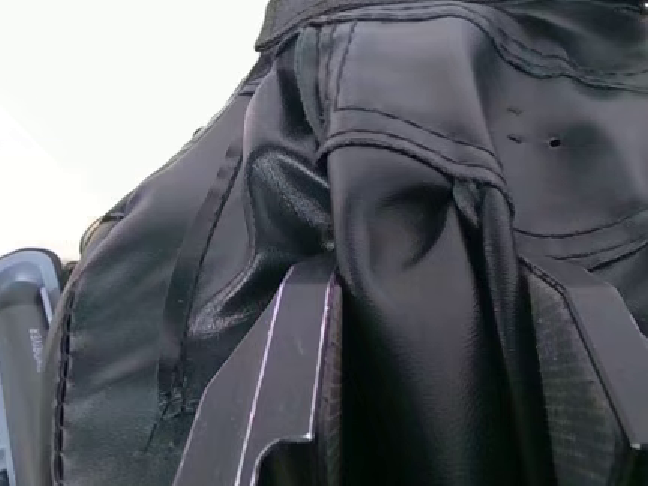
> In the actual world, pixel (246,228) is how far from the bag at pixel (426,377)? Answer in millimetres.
~44 millimetres
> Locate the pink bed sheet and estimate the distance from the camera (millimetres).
There isn't a pink bed sheet in this view.
